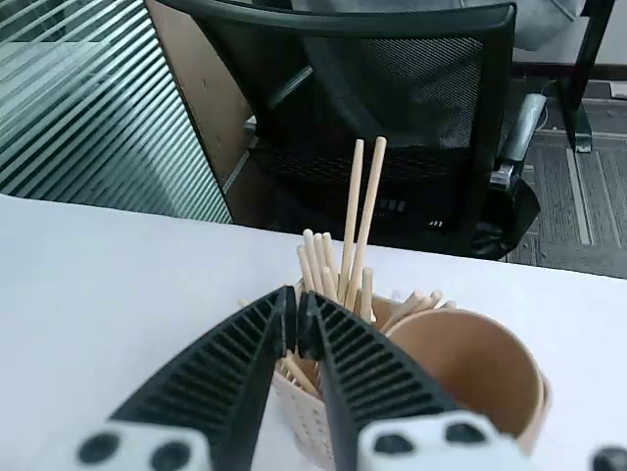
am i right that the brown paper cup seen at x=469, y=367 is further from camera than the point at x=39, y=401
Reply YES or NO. NO
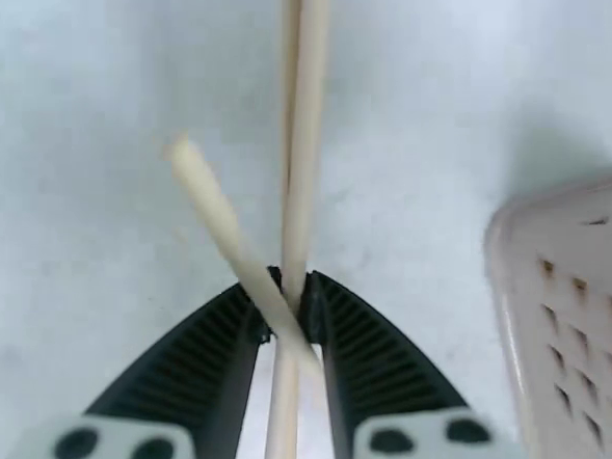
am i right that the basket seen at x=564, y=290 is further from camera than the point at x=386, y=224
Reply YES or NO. NO
